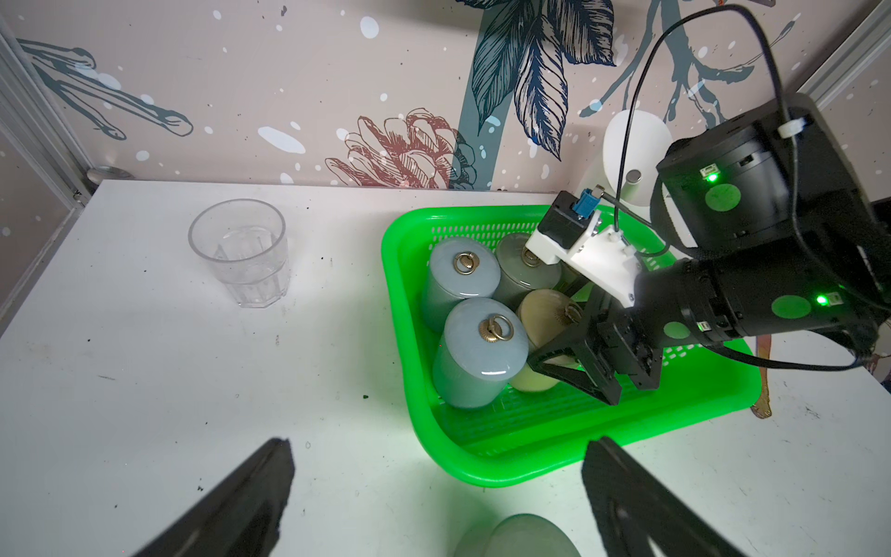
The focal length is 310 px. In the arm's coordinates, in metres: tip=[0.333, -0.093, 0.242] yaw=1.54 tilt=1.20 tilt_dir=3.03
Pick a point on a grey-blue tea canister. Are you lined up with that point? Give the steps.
Grey-blue tea canister: pixel (484, 343)
Going straight down, the gripper lands at: (386, 523)
Gap right in the picture ≈ 0.062 m
Gap up in the picture ≈ 0.104 m
Picture right, in the arm's axes = (cos(yaw), sin(yaw)) = (cos(1.54), sin(1.54)) = (0.031, 1.000)
Picture up, in the arm's axes = (-sin(yaw), cos(yaw)) = (-1.000, 0.031)
Move = gap right * picture right + gap up * picture up = 0.062 * (0.031, 1.000) + 0.104 * (-1.000, 0.031) = (-0.102, 0.065) m
Target = tip + move = (0.333, -0.093) + (-0.102, 0.065) = (0.231, -0.028) m
Distance to move = sqrt((-0.102)^2 + 0.065^2) = 0.121 m
Lined up (within 0.02 m)? 0.121 >= 0.02, so no
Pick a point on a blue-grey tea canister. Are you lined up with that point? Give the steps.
Blue-grey tea canister: pixel (527, 275)
Going straight down, the gripper lands at: (386, 523)
Gap right in the picture ≈ 0.122 m
Gap up in the picture ≈ 0.192 m
Picture right, in the arm's axes = (cos(yaw), sin(yaw)) = (cos(1.54), sin(1.54)) = (0.031, 1.000)
Picture up, in the arm's axes = (-sin(yaw), cos(yaw)) = (-1.000, 0.031)
Move = gap right * picture right + gap up * picture up = 0.122 * (0.031, 1.000) + 0.192 * (-1.000, 0.031) = (-0.188, 0.128) m
Target = tip + move = (0.333, -0.093) + (-0.188, 0.128) = (0.145, 0.035) m
Distance to move = sqrt((-0.188)^2 + 0.128^2) = 0.227 m
Lined up (within 0.02 m)? 0.227 >= 0.02, so no
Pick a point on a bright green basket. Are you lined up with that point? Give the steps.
Bright green basket: pixel (515, 455)
Going straight down, the gripper lands at: (386, 523)
Gap right in the picture ≈ 0.087 m
Gap up in the picture ≈ 0.032 m
Picture right, in the arm's axes = (cos(yaw), sin(yaw)) = (cos(1.54), sin(1.54)) = (0.031, 1.000)
Picture up, in the arm's axes = (-sin(yaw), cos(yaw)) = (-1.000, 0.031)
Move = gap right * picture right + gap up * picture up = 0.087 * (0.031, 1.000) + 0.032 * (-1.000, 0.031) = (-0.029, 0.088) m
Target = tip + move = (0.333, -0.093) + (-0.029, 0.088) = (0.304, -0.005) m
Distance to move = sqrt((-0.029)^2 + 0.088^2) = 0.093 m
Lined up (within 0.02 m)? 0.093 >= 0.02, so no
